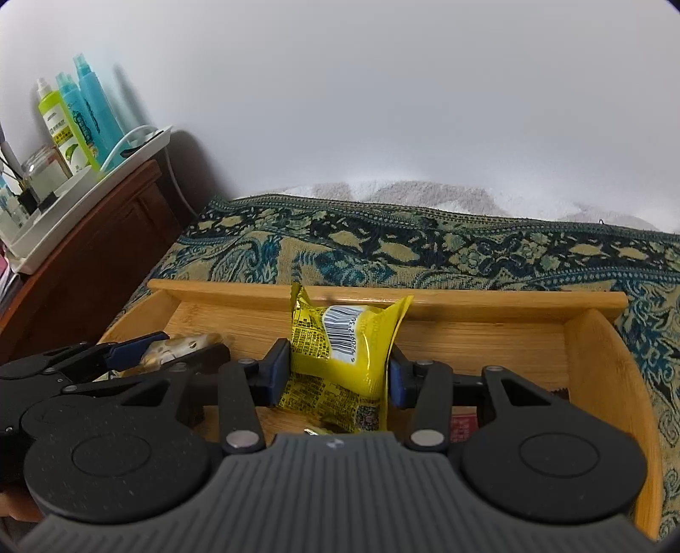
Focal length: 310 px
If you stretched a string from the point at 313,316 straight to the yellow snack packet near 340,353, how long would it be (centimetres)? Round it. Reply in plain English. The distance from the point at 313,316 to the yellow snack packet near 340,353 is 2cm.
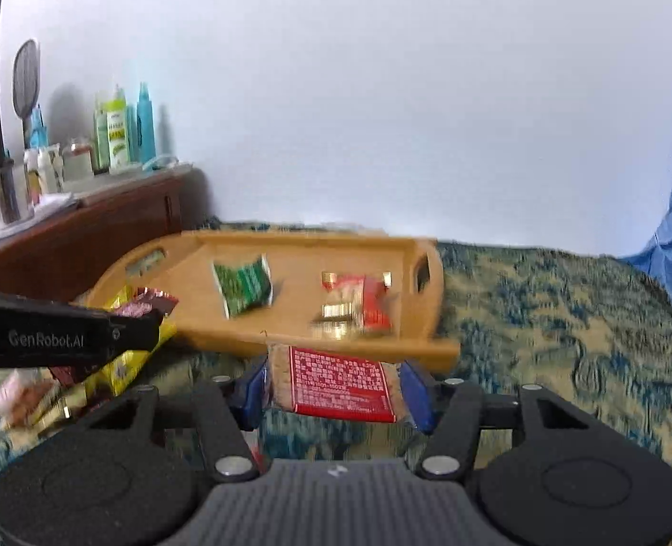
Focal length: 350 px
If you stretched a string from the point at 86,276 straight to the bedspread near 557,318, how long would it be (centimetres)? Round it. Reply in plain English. The distance from the point at 86,276 to the bedspread near 557,318 is 63cm.
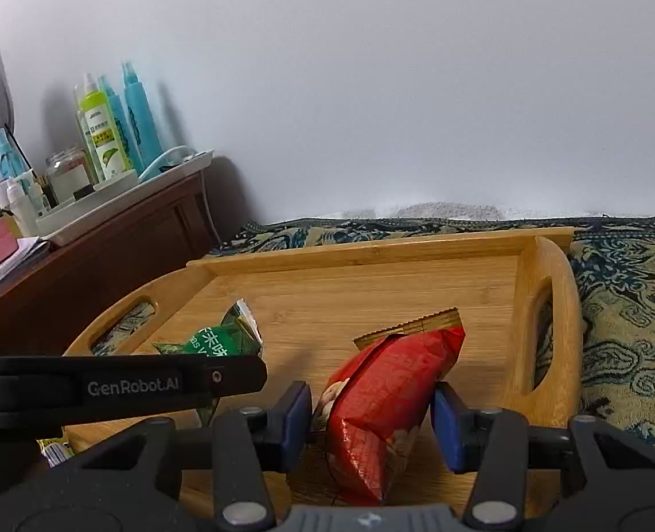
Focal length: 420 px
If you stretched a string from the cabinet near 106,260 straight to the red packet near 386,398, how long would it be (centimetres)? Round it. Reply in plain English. The distance from the cabinet near 106,260 to the red packet near 386,398 is 47cm.
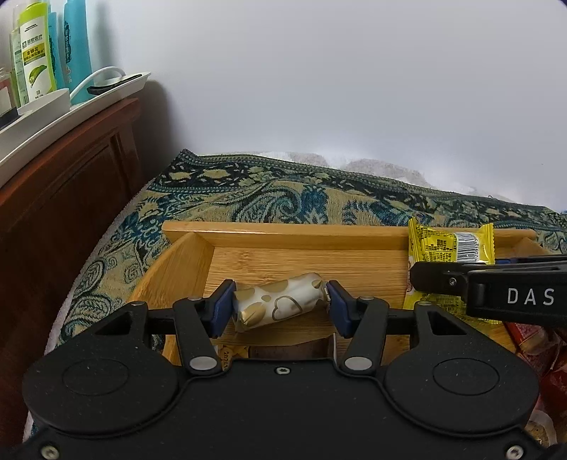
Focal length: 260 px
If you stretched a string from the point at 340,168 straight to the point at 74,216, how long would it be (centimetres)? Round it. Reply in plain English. The distance from the point at 340,168 to the point at 74,216 is 32cm.
